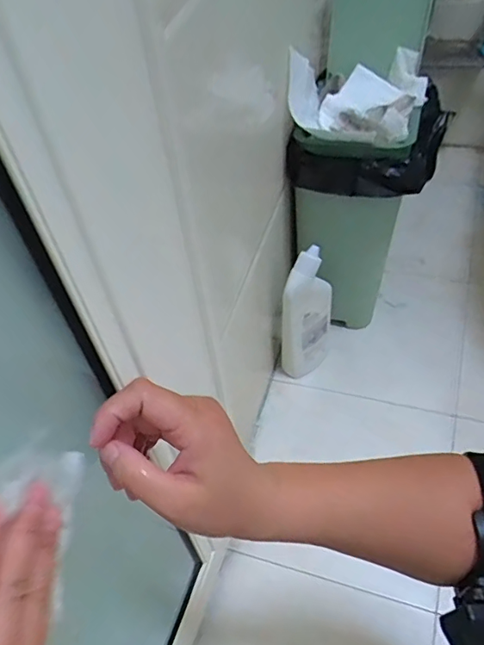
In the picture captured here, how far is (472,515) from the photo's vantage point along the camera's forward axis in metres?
0.296

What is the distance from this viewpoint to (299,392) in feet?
2.823

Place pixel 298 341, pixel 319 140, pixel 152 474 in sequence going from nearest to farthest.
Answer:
pixel 152 474
pixel 319 140
pixel 298 341

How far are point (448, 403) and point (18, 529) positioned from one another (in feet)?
2.449

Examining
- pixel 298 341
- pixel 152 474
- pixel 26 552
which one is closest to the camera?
pixel 26 552

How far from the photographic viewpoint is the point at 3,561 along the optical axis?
0.669 ft

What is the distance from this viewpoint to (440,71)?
116.9 centimetres

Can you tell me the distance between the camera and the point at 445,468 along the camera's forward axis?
0.322m

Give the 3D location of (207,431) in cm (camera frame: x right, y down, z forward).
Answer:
(-1.8, 5.8, 26.5)

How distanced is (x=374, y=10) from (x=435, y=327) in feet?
1.615

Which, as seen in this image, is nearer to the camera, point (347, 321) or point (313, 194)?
point (313, 194)

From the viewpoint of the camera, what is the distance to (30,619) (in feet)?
0.706

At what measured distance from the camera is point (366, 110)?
2.357ft

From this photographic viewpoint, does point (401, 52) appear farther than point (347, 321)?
No

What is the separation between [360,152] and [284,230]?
0.143 meters

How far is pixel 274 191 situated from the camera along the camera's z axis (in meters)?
0.707

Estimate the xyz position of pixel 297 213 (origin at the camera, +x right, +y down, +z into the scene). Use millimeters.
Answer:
(78, -152, 765)

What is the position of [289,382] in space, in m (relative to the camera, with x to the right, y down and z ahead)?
(0.080, 0.104, 0.867)

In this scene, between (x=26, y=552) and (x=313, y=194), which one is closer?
(x=26, y=552)

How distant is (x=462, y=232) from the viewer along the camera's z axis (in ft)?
3.507

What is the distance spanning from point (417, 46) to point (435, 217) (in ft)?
1.380

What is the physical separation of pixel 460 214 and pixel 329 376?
48.9cm

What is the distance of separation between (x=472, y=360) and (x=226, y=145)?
0.525 metres
